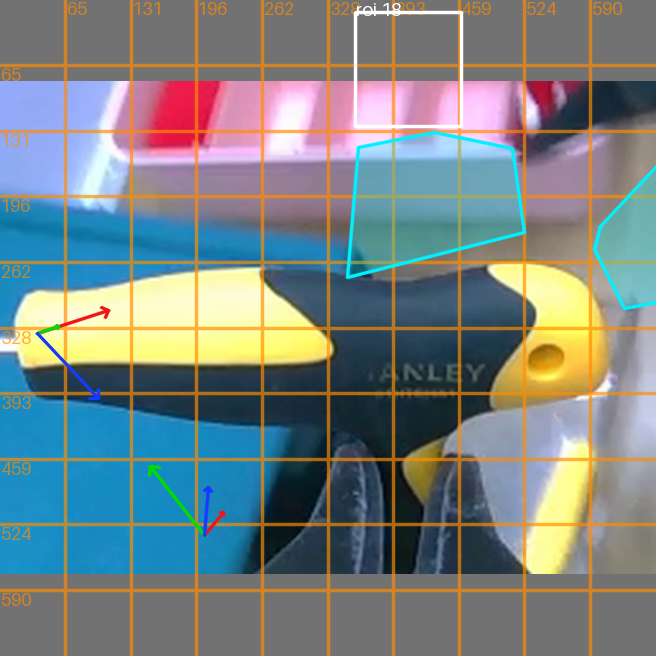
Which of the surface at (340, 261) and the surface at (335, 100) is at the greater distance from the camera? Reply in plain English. In terms of distance to the camera, between the surface at (340, 261) and the surface at (335, 100) the larger belongs to the surface at (335, 100).
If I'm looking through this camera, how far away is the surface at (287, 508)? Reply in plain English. The picture puts the surface at (287, 508) at a depth of 17.9 inches.
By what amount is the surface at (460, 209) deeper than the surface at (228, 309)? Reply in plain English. The surface at (460, 209) is more remote from the camera than the surface at (228, 309) by 18.4 inches.
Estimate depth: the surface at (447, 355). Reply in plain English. The depth of the surface at (447, 355) is 5.0 inches.
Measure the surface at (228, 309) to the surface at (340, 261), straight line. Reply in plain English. The segment joining the surface at (228, 309) and the surface at (340, 261) has a length of 12.0 inches.
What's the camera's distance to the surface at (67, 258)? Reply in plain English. Measured from the camera, the surface at (67, 258) is 19.1 inches away.
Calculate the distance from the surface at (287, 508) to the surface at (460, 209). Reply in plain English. The distance separating the surface at (287, 508) and the surface at (460, 209) is roughly 9.0 inches.
